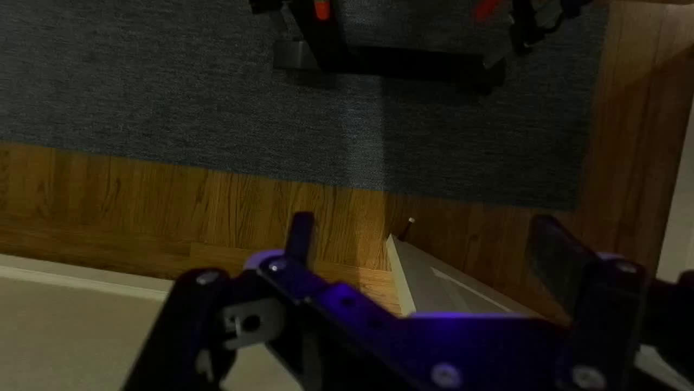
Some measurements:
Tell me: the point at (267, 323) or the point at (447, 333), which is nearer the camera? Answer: the point at (447, 333)
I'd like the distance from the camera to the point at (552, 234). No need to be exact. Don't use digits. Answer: one hundred forty-two millimetres
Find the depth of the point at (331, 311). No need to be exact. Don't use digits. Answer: eighty-eight millimetres
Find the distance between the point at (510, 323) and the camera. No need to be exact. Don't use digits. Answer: ninety-eight millimetres
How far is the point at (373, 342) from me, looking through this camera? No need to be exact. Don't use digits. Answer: seventy-nine millimetres
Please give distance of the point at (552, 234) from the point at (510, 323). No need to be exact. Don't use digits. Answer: fifty-eight millimetres
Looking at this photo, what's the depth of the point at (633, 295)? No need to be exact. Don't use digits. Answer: ninety-eight millimetres
